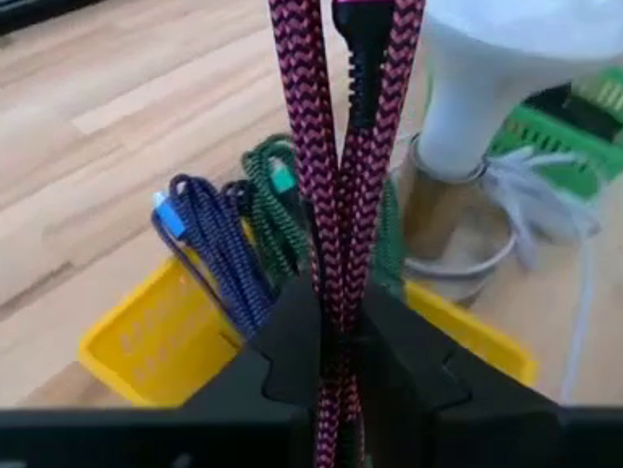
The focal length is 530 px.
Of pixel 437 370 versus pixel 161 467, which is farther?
pixel 437 370

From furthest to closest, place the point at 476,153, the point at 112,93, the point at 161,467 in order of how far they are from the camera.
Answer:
1. the point at 112,93
2. the point at 476,153
3. the point at 161,467

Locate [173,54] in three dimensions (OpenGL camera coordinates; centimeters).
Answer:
(-11.7, 15.2, -43.5)

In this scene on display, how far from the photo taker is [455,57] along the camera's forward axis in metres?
0.195

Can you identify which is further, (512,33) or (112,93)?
(112,93)

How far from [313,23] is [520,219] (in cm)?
25.9

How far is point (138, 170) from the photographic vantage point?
34.3 cm

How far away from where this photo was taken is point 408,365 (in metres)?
0.071

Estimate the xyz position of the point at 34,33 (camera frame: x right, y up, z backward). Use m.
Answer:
(-0.236, 0.171, -0.429)

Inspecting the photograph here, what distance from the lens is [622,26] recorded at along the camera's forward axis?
0.192 metres

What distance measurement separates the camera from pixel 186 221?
227 millimetres

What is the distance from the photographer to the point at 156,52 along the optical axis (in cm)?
43.3

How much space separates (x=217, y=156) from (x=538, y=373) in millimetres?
239

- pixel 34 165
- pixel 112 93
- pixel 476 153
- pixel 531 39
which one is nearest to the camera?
pixel 531 39

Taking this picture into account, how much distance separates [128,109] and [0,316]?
18.1 cm

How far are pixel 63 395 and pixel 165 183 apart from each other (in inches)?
5.76

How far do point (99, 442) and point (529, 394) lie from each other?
0.050m

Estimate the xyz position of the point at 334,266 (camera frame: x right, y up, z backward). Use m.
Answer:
(0.004, -0.006, -0.092)

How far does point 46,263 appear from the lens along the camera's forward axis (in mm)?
288

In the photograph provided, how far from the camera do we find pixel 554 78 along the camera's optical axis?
188 mm

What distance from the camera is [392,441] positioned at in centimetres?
7.6

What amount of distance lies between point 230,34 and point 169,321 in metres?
0.321

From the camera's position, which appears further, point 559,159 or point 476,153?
point 559,159
